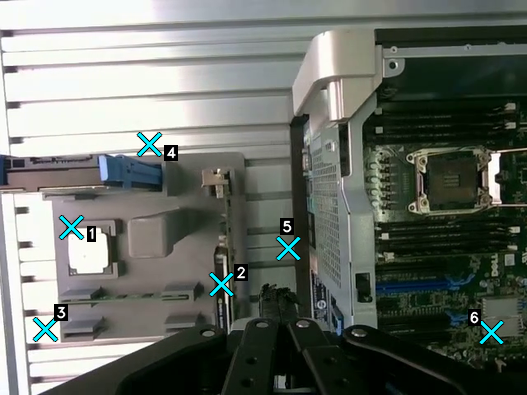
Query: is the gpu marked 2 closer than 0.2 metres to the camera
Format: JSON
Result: {"result": false}
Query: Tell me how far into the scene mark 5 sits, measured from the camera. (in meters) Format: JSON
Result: {"result_m": 0.380}
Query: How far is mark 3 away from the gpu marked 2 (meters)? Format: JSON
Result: {"result_m": 0.244}
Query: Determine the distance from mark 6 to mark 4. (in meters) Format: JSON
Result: {"result_m": 0.447}
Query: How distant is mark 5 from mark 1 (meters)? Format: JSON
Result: {"result_m": 0.243}
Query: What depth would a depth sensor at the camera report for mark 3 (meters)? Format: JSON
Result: {"result_m": 0.376}
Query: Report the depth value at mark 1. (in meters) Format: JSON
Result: {"result_m": 0.352}
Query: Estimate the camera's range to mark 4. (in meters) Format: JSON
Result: {"result_m": 0.371}
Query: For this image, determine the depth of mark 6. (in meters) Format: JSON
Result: {"result_m": 0.367}
